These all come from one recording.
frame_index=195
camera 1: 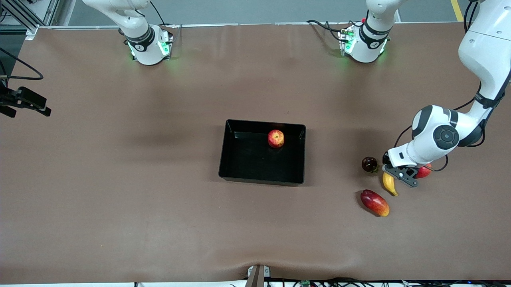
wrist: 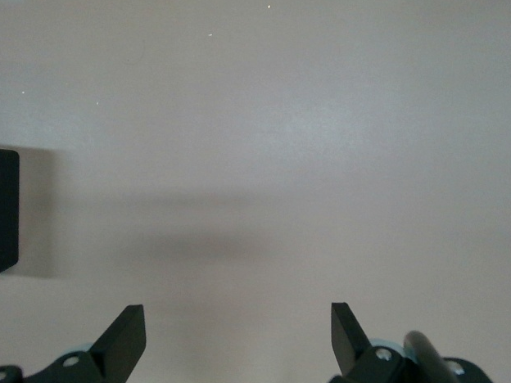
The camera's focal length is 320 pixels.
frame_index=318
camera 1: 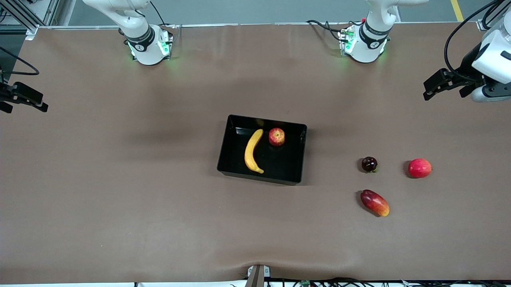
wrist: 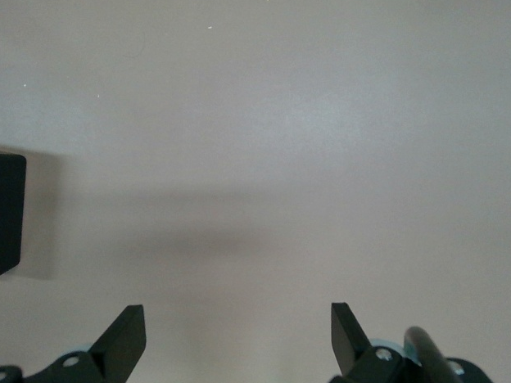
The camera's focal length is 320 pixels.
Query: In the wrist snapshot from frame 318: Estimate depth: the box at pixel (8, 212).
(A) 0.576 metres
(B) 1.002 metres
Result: (A) 0.576 metres
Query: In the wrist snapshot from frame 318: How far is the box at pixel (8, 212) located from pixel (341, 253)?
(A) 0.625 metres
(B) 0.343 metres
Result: (A) 0.625 metres
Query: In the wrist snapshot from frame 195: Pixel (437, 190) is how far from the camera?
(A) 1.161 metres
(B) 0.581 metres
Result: (B) 0.581 metres
